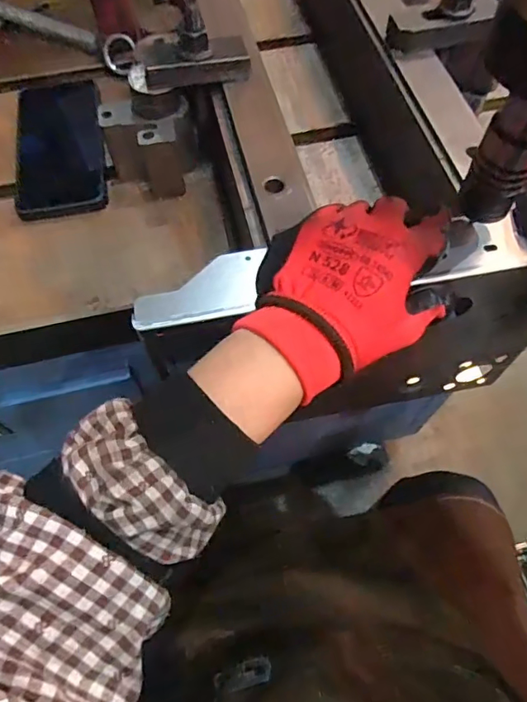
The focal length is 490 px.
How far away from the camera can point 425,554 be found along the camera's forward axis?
0.541 m

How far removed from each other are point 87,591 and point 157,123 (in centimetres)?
34.7

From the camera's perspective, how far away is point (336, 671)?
0.399 meters

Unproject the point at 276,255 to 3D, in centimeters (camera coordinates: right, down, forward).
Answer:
(0.7, -5.5, 28.3)

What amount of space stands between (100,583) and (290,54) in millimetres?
544

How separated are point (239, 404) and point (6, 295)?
0.881ft

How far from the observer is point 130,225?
0.432 m

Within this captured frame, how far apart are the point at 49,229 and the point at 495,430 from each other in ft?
3.192

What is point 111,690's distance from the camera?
207mm

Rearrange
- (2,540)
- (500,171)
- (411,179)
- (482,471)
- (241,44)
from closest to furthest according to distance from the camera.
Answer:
(2,540) → (500,171) → (241,44) → (411,179) → (482,471)

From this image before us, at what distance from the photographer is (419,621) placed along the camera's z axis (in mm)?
463

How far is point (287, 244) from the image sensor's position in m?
0.283

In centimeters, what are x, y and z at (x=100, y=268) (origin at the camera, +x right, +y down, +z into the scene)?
(-13.7, -6.9, 41.4)

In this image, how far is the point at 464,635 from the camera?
0.446m

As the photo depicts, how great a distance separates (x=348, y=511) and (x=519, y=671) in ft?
2.177

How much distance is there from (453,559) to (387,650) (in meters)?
0.139

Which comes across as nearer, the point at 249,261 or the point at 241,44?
the point at 249,261

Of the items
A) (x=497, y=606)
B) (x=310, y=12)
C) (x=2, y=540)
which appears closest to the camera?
(x=2, y=540)

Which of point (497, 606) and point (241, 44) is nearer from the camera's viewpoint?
point (241, 44)

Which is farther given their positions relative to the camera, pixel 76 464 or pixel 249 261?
pixel 249 261

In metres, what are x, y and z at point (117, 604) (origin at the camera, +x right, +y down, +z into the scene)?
(-0.060, 0.105, 0.204)

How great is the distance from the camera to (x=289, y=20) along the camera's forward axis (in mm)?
572

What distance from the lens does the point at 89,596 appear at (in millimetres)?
198
